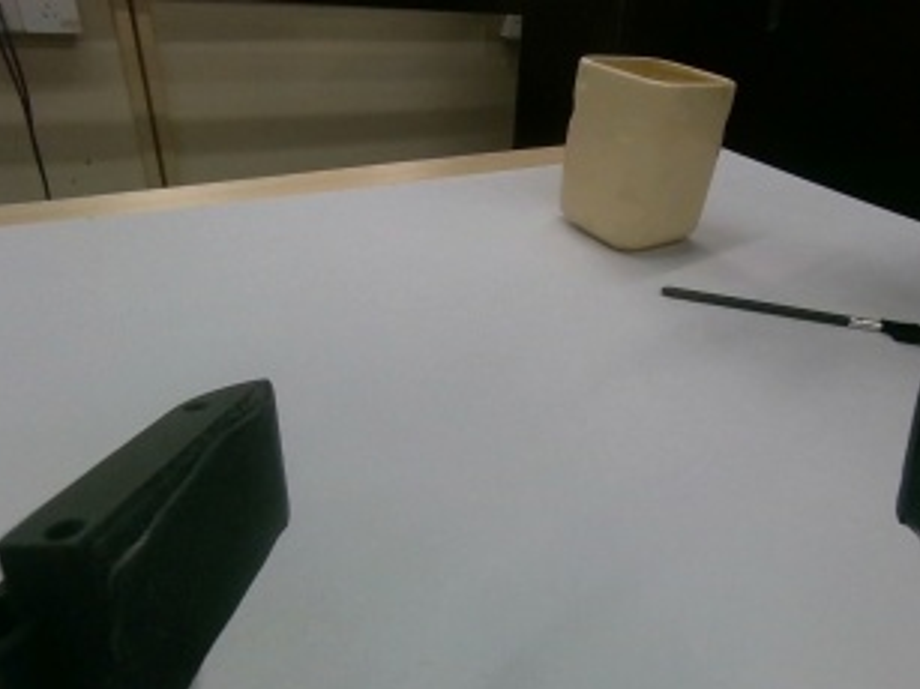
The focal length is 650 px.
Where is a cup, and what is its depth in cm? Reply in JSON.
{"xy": [651, 103], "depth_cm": 38.0}
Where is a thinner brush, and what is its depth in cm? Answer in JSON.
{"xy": [903, 334], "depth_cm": 38.3}
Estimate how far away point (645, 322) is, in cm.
36.2
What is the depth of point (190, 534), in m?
0.065
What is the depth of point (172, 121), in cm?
131.8
